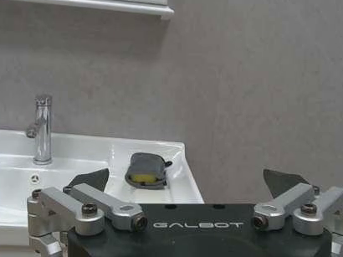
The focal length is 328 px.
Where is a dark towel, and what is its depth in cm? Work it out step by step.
Pixel: (145, 170)
Opposite edges: (128, 166), (166, 176)
Size in pixels = √((166 - 128)² + (176 - 166)²) = 39 px
True size ≈ 9.9 cm
Distance = focal length × true size / size in pixels = 328 × 9.9 / 39 = 83.3 cm
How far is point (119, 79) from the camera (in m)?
0.97
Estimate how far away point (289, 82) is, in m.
1.01
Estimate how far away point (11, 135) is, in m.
0.94
